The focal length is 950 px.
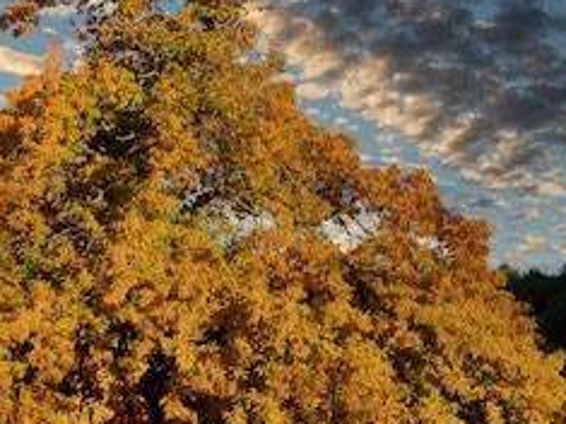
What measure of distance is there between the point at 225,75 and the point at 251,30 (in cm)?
251

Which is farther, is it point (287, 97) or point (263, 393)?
point (287, 97)

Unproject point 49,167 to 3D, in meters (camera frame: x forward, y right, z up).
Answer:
(17.71, -4.41, 0.84)

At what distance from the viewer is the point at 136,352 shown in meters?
15.7

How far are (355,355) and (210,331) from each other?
2.79 metres

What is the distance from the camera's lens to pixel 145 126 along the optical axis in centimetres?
1916

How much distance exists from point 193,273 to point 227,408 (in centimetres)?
232

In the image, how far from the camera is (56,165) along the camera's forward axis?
17.5 m

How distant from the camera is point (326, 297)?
17.9m

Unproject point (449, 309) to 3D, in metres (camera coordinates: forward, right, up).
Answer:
(18.30, 3.12, -1.83)

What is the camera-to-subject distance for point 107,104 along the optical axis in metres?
19.0

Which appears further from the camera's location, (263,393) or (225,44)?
(225,44)

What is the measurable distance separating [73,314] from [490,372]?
334 inches

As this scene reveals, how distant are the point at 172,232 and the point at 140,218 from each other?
84 centimetres

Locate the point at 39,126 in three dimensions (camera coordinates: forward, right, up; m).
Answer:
(17.42, -4.52, 1.59)

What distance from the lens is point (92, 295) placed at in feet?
54.9

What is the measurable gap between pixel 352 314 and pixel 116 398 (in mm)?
4497

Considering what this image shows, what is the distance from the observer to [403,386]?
17.8 meters

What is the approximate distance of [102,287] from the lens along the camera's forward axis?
1612cm

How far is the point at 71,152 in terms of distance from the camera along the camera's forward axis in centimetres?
1808
